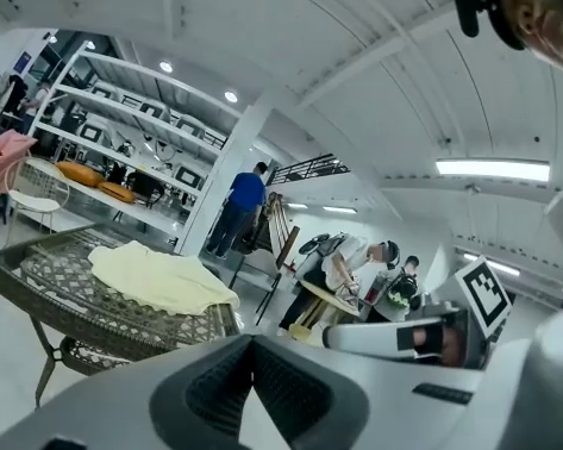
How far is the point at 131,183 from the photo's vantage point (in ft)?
5.912

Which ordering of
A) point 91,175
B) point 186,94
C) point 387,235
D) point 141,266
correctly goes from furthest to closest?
point 387,235
point 186,94
point 91,175
point 141,266

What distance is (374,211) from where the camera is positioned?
465.3 cm

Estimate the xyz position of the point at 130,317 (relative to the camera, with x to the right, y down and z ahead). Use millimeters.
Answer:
(-313, 190, 263)

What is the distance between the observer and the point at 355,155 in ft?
10.295

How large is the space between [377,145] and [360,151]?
408 millimetres

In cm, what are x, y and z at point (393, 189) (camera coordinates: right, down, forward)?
(209.0, -68.3, 321.3)

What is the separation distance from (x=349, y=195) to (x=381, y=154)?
226.3 cm

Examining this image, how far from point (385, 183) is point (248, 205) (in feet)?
8.639

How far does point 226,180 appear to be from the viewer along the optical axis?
2076 millimetres

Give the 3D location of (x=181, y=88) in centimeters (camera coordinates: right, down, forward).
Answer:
(-89.1, -136.6, 138.3)

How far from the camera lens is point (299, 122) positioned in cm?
258.2

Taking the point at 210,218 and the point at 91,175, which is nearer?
the point at 91,175

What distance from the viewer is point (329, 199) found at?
19.134ft

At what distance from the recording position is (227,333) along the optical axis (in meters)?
0.410

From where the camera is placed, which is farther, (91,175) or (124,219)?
(124,219)

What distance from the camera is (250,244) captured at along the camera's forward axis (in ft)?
15.912

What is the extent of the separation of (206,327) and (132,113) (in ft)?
6.361

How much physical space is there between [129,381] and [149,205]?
2.648 metres

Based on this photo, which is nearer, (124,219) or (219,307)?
(219,307)

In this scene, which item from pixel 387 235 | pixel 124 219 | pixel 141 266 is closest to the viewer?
pixel 141 266

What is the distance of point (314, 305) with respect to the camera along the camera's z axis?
1593mm

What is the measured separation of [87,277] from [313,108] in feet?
10.514
